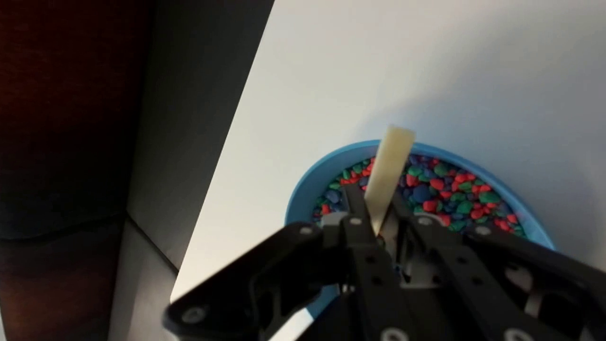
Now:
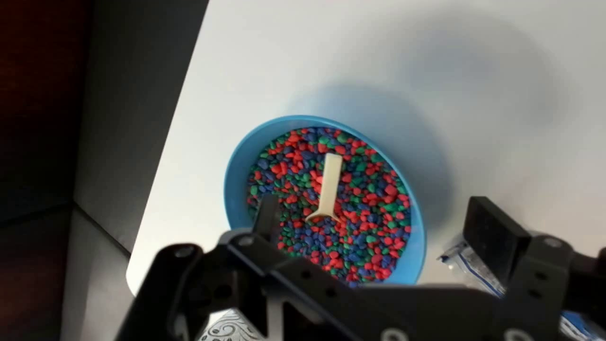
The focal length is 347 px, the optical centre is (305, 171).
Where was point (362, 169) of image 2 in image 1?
[466, 211]
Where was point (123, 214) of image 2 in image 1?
[171, 228]
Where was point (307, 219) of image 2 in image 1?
hidden
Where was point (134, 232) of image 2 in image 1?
[183, 246]
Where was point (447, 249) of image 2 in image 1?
hidden
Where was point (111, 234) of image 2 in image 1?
[159, 247]
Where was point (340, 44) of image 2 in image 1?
[437, 50]
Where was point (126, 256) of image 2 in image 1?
[172, 271]
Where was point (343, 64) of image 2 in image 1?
[440, 75]
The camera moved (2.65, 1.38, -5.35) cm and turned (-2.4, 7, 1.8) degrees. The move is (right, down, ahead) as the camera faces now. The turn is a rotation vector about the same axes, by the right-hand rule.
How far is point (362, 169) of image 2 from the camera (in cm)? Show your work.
In image 1: (466, 211)
Lens distortion: small
Without the rotation = (466, 211) rotated by (2.4, -7, -1.8) degrees = (417, 191)
Disparity in x = 417 - 362 = 55 px
Pixels from centre = 417 - 305 = 112 px
Depth = (focal length * move right - pixels from centre * move ahead) / disparity = (347 * 2.65 - 112 * (-5.35)) / 55 = (919.55 - (-599.2)) / 55 = 1518.75 / 55 = 27.6 cm
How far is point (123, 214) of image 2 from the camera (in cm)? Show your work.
In image 1: (171, 228)
Lens distortion: small
Without the rotation = (171, 228) rotated by (2.4, -7, -1.8) degrees = (122, 221)
Disparity in y = 221 - 214 = 7 px, too small to triangulate
Depth ~ 103.0 cm
